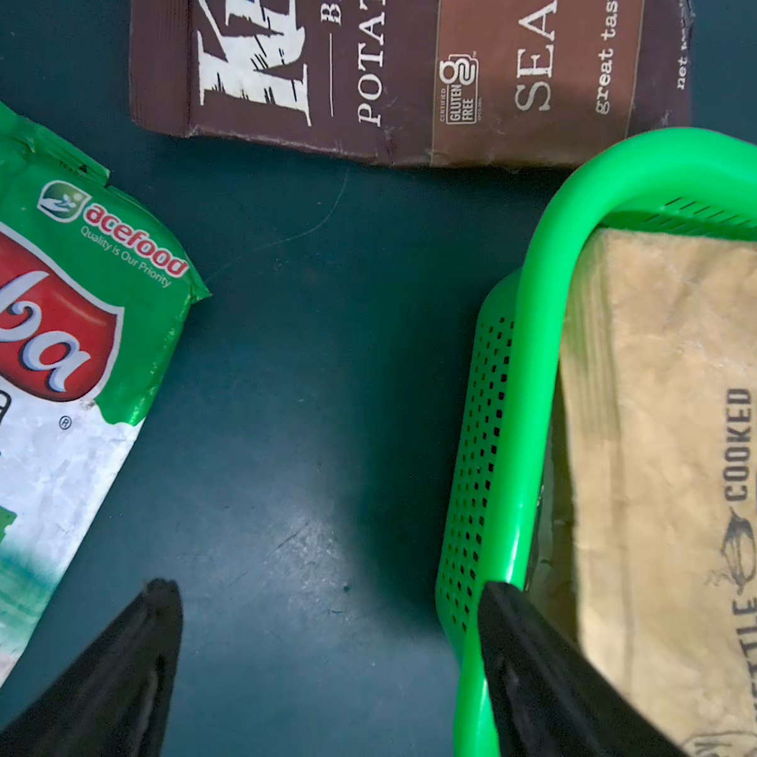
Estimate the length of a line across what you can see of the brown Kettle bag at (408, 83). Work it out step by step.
Actual span ≈ 26.9 cm
Endpoints: (129, 83), (688, 83)
Span in pixels = 688 − 129 = 559 px
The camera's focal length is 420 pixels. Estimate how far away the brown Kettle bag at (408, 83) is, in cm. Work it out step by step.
Depth = focal length × actual span ÷ span in pixels = 420 × 26.9 ÷ 559 = 20.2 cm
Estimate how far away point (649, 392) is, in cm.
15.1
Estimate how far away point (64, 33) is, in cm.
18.7
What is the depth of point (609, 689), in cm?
6.4
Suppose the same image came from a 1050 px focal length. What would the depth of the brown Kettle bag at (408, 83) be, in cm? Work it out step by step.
Depth = focal length × actual span ÷ span in pixels = 1050 × 26.9 ÷ 559 = 50.5 cm
